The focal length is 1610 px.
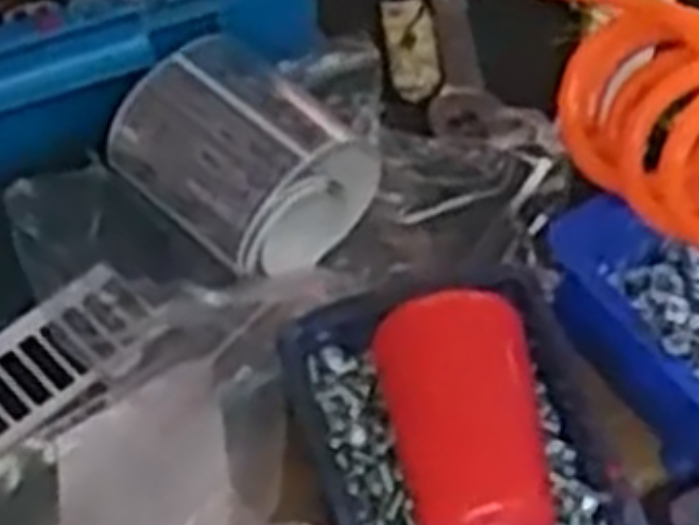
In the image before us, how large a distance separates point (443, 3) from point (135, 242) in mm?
183

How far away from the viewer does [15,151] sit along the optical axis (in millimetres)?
643

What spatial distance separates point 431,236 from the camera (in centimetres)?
62.7

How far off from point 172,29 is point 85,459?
169mm

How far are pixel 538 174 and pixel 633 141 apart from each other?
6.4 cm

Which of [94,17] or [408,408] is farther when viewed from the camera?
[94,17]

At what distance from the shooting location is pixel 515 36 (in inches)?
28.12

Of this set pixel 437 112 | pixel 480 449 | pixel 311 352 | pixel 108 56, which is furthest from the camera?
pixel 437 112

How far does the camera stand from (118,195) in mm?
618

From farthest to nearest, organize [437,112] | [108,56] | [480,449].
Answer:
[437,112], [108,56], [480,449]

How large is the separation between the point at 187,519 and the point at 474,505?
12.9cm

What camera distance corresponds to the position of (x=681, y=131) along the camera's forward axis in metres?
0.525

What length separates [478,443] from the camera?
496 millimetres

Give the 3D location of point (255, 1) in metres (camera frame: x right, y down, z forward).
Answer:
(-0.037, -0.102, 0.628)

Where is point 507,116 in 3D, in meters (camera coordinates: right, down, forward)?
(0.063, -0.058, 0.646)

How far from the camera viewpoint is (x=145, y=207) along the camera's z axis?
0.614m

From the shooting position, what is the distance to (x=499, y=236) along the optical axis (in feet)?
2.023

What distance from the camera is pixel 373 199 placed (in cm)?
61.3

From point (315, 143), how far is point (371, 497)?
0.131 metres

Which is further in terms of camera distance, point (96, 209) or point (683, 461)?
point (96, 209)

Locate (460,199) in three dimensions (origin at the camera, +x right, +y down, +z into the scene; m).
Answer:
(0.043, -0.024, 0.628)

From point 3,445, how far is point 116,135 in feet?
0.415
